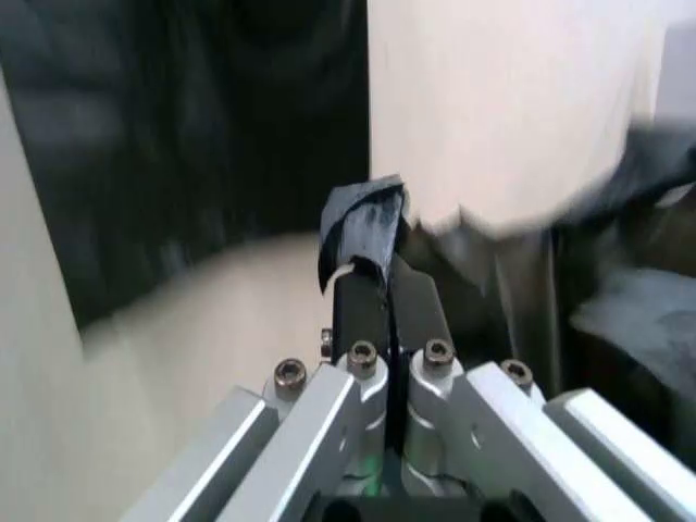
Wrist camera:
larger camera distance point column 183, row 85 or point column 631, row 94: point column 631, row 94
sensor-to-point column 450, row 197 distance: 55.5 cm
camera depth of point column 65, row 187: 24.0 cm
distance from camera to point column 239, row 289: 40.7 cm
point column 30, row 393 vs point column 591, row 103 farther: point column 591, row 103
true distance point column 65, row 187 to point column 30, row 393: 18.2 cm
point column 591, row 103 to point column 183, row 85 dist: 76.6 cm
